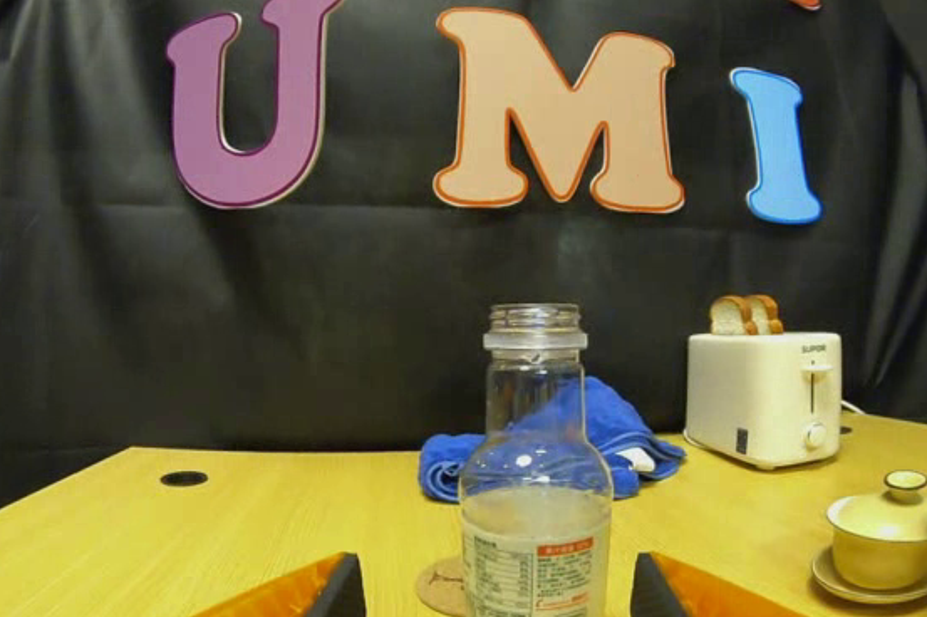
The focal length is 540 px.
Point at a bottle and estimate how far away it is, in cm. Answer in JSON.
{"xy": [538, 487], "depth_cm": 16.9}
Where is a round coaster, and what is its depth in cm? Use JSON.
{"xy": [441, 592], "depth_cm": 27.9}
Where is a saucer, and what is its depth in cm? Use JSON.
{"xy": [835, 584], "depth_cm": 21.6}
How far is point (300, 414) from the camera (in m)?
0.587
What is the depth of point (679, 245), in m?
0.664
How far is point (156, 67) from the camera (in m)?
0.489
